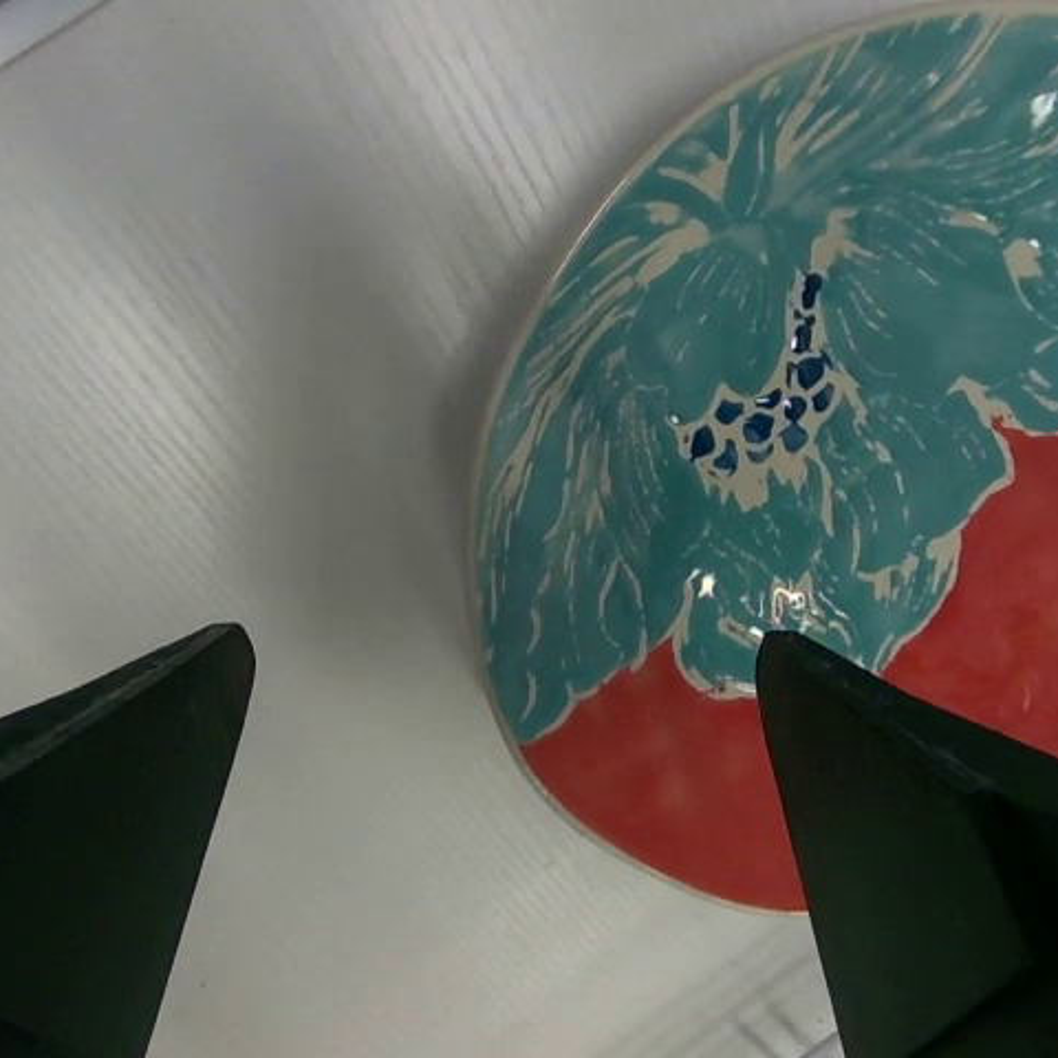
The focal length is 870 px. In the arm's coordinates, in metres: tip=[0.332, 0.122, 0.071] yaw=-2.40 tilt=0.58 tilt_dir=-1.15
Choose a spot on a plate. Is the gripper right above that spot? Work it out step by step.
Plate: pixel (880, 375)
Going straight down, the gripper lands at: (477, 568)
Gap right in the picture ≈ 0.094 m
Gap up in the picture ≈ 0.036 m
Picture right, in the arm's axes = (cos(yaw), sin(yaw)) = (cos(-2.40), sin(-2.40)) = (-0.737, -0.675)
Picture up, in the arm's axes = (-sin(yaw), cos(yaw)) = (0.675, -0.737)
Move = gap right · picture right + gap up · picture up = 0.094 · (-0.737, -0.675) + 0.036 · (0.675, -0.737) = (-0.045, -0.090) m
Target = tip + move = (0.332, 0.122) + (-0.045, -0.090) = (0.287, 0.032) m
Length of the move = √((-0.045)² + (-0.090)²) = 0.101 m
Lined up (within 0.02 m)? 0.101 ≥ 0.02, so no
